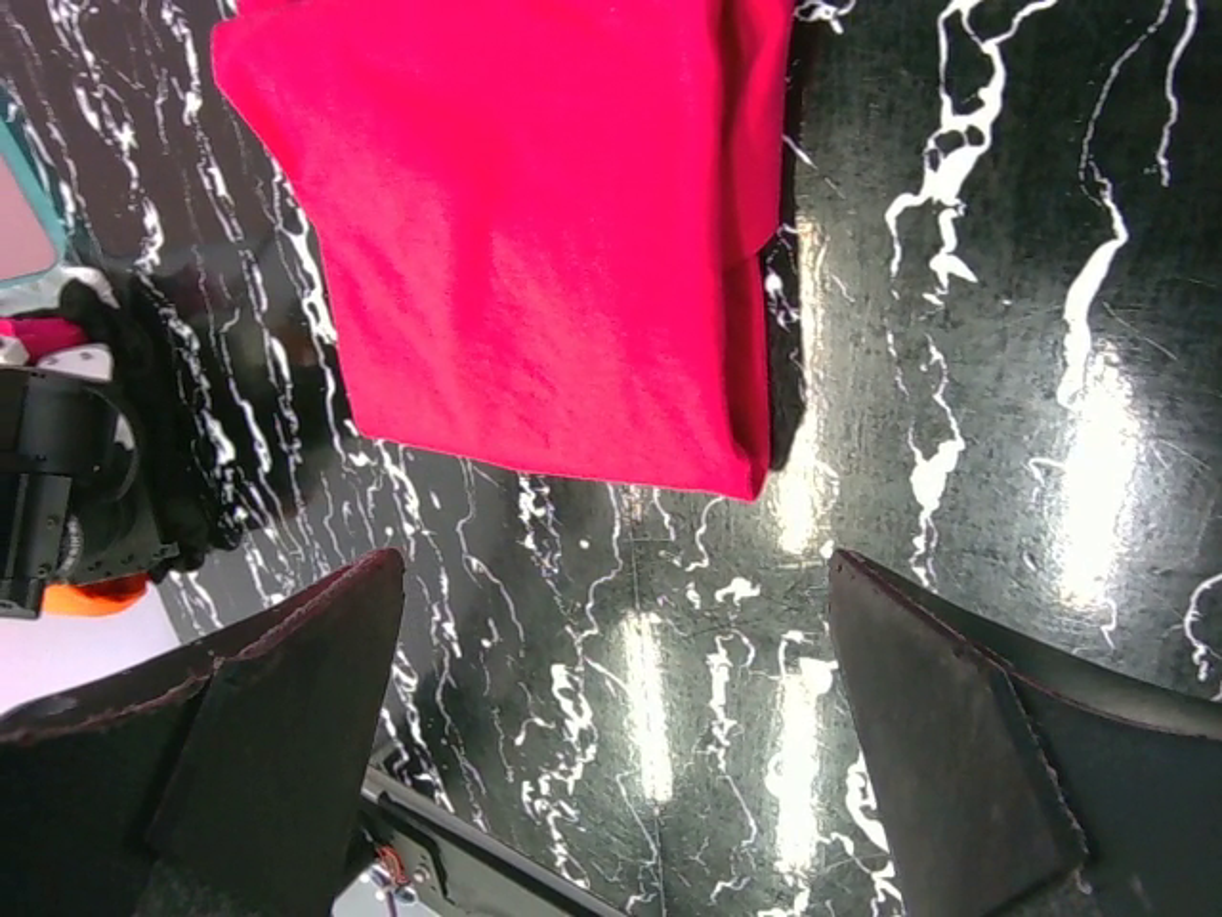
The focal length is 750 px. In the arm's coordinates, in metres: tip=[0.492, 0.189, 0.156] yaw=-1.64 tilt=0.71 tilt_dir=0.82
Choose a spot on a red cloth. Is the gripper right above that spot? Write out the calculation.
Red cloth: at (537, 182)
Going straight down, the gripper lands at: (845, 372)
Error right in the picture ≈ -0.100 m
Error up in the picture ≈ 0.060 m
Picture right, in the arm's axes = (cos(yaw), sin(yaw)) = (cos(-1.64), sin(-1.64)) = (-0.069, -0.998)
Picture up, in the arm's axes = (-sin(yaw), cos(yaw)) = (0.998, -0.069)
Move = error right × picture right + error up × picture up = -0.100 × (-0.069, -0.998) + 0.060 × (0.998, -0.069) = (0.067, 0.096) m
Goal = tip + move = (0.492, 0.189) + (0.067, 0.096) = (0.559, 0.285) m
Length of the move = √(0.067² + 0.096²) = 0.117 m
Lined up (within 0.02 m)? 0.117 ≥ 0.02, so no
